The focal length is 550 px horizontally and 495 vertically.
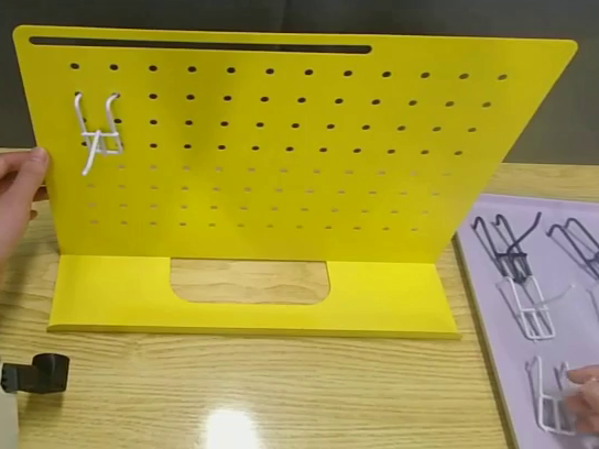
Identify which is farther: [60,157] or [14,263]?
[14,263]

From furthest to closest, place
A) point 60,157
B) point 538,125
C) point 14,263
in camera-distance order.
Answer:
point 538,125, point 14,263, point 60,157

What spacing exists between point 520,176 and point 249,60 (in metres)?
0.43

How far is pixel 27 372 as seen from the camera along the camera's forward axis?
0.35 metres

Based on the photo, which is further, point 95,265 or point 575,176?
point 575,176

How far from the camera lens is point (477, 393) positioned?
1.680ft

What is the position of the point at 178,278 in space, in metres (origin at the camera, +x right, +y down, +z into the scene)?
(-0.111, 0.055, 0.510)

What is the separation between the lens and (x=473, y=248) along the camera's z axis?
586 mm

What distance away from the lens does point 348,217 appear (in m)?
0.50

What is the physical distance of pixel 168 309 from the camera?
0.49 metres

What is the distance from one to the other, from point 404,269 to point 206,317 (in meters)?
0.20

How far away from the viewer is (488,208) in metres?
0.62

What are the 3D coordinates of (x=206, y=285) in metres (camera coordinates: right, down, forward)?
(-0.085, 0.061, 0.510)

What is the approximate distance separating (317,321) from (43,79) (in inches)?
12.76

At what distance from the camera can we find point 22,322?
45.4 cm

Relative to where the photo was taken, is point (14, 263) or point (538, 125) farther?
point (538, 125)

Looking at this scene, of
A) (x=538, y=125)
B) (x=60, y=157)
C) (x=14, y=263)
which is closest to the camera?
(x=60, y=157)

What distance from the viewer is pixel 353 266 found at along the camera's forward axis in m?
0.56

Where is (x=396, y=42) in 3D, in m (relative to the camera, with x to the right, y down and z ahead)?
(0.061, -0.128, 0.361)

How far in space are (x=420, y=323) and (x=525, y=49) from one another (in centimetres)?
27.0

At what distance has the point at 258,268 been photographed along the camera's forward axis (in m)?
0.54

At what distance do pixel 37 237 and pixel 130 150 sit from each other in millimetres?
187

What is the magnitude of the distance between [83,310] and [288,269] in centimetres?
19.3
